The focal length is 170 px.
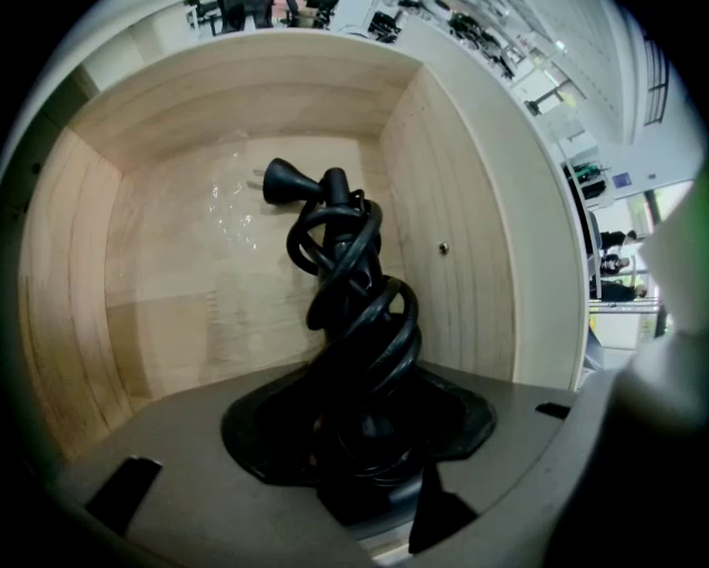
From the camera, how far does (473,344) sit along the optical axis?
0.07 meters

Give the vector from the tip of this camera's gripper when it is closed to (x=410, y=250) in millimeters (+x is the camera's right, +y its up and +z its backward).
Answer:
(29, 76, -2)

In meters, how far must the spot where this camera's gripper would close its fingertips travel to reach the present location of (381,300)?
0.06

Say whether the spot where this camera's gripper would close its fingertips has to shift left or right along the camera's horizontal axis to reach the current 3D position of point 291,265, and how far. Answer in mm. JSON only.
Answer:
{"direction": "left", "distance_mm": 47}

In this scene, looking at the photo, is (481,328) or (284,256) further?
(284,256)

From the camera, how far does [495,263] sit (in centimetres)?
6.1

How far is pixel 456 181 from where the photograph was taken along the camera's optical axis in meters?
0.07

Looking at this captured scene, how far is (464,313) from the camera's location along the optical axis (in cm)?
7.9

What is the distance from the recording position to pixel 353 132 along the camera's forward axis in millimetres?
112

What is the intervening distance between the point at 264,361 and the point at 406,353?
0.08 meters

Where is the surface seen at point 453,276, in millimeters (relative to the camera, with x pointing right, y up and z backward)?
(52, 3, -84)

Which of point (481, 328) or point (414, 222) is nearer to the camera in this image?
point (481, 328)

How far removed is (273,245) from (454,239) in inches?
4.02

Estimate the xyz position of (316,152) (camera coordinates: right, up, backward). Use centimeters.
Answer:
(-3.1, 9.9, -10.7)

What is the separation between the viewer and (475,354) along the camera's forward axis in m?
0.07

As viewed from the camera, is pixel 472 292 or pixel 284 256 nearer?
pixel 472 292

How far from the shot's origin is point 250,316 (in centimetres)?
8.6

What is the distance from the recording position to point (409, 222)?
10.9 centimetres

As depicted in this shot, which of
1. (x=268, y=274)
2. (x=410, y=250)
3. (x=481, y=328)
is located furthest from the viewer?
(x=410, y=250)

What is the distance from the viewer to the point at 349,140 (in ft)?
0.38

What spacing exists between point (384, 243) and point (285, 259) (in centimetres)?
6.8

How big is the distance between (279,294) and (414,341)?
0.08m

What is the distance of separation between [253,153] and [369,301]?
13.0cm

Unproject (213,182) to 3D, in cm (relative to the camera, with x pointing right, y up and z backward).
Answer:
(-9.7, 6.8, -8.2)

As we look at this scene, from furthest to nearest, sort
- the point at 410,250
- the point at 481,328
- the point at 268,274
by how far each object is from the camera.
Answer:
the point at 410,250
the point at 268,274
the point at 481,328
